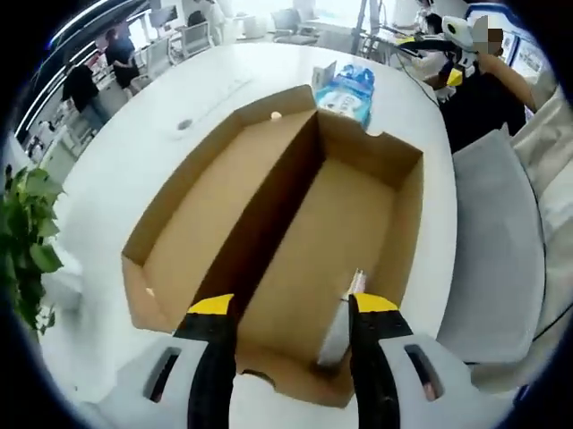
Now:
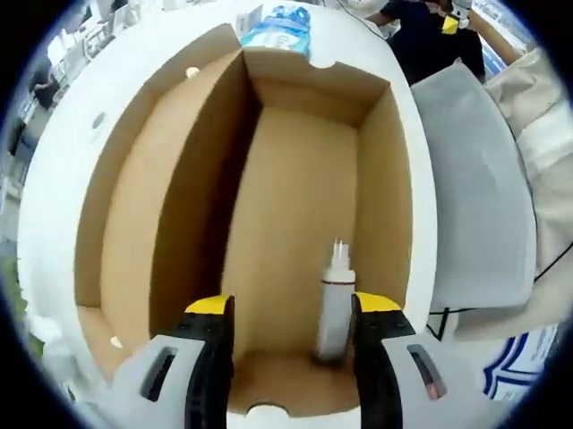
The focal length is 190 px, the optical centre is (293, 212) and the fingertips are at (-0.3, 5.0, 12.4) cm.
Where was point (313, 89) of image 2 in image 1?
[365, 150]
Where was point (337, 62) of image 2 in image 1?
[384, 132]
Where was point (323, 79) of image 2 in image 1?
[373, 145]
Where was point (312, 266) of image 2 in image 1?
[334, 286]
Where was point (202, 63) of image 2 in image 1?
[285, 112]
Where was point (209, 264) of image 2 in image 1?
[248, 270]
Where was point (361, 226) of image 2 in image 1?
[380, 264]
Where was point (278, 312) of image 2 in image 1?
[297, 317]
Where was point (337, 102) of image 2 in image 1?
[381, 163]
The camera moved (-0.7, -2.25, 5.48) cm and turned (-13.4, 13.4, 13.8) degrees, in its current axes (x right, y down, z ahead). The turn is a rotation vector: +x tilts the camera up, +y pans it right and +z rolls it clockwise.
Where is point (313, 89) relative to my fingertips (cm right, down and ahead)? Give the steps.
Same point in image 1: (365, 150)
Lens distortion: too large to triangulate
Estimated depth ≈ 17.4 cm
Right of the camera ≈ 2.2 cm
Down from the camera ≈ -13.4 cm
Offset = (right, down, depth) - fingertips = (2.2, -13.4, 17.4) - (-0.3, 5.0, 12.4) = (2.5, -18.4, 5.0) cm
Between the fingers? no
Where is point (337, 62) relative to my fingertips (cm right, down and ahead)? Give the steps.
Same point in image 1: (384, 132)
Lens distortion: too large to triangulate
Estimated depth ≈ 13.3 cm
Right of the camera ≈ 4.2 cm
Down from the camera ≈ -14.3 cm
Offset = (right, down, depth) - fingertips = (4.2, -14.3, 13.3) - (-0.3, 5.0, 12.4) = (4.5, -19.3, 0.9) cm
Between the fingers? no
